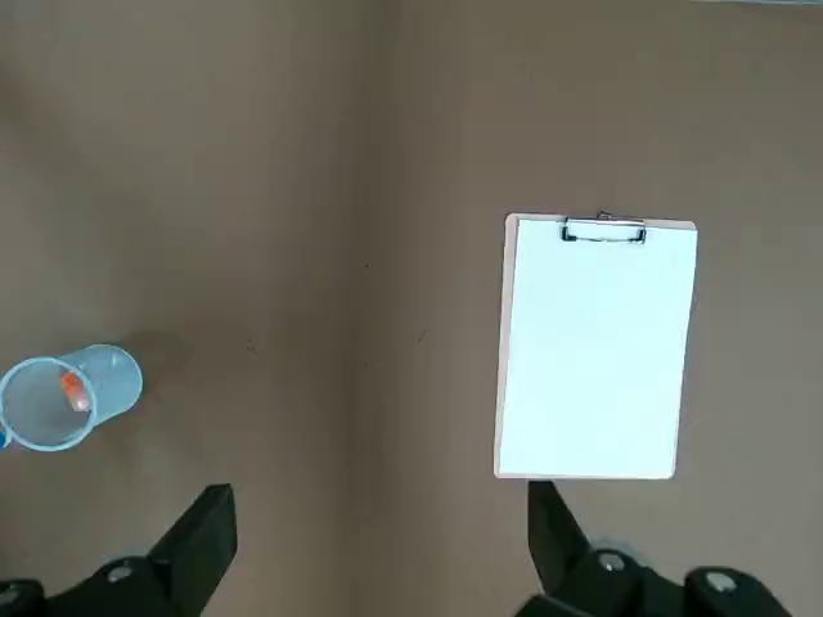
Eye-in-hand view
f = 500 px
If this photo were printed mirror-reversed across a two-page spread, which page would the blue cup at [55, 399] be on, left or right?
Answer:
Right
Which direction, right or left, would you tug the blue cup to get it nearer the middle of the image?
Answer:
Right
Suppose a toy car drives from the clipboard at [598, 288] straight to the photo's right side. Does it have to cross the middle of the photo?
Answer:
No
